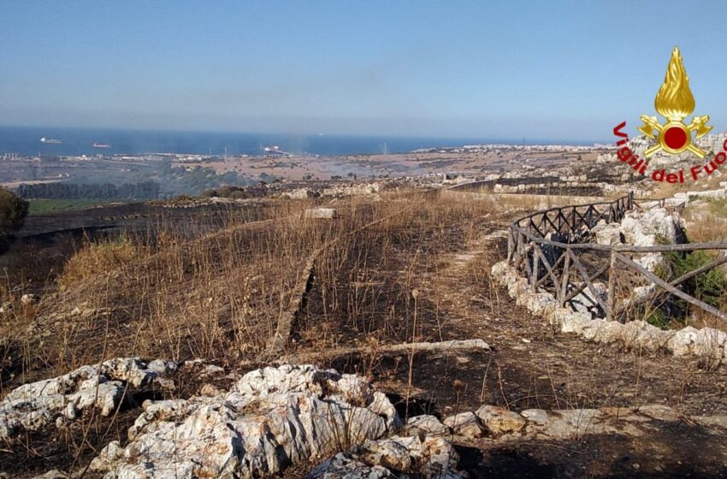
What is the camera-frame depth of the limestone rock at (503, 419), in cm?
387.7
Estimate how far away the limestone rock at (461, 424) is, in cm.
379.5
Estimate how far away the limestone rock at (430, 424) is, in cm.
373.9
